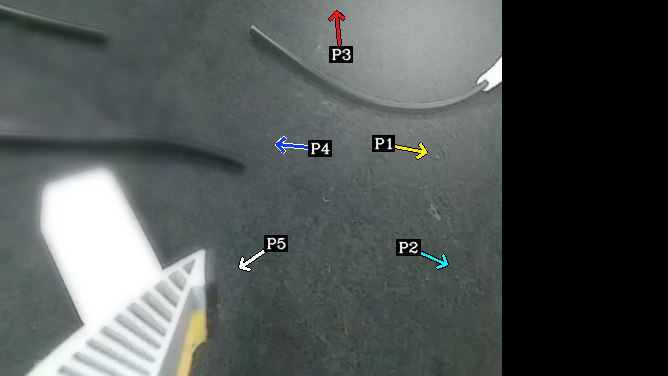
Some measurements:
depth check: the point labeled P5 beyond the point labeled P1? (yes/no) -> No
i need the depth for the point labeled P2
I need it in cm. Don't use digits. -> Twenty-two centimetres
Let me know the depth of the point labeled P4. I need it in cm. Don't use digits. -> Twenty-two centimetres
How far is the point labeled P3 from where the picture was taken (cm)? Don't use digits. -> Twenty-seven centimetres
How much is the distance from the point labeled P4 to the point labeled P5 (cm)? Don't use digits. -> Six centimetres
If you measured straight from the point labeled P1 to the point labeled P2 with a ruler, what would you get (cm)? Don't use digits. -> Five centimetres
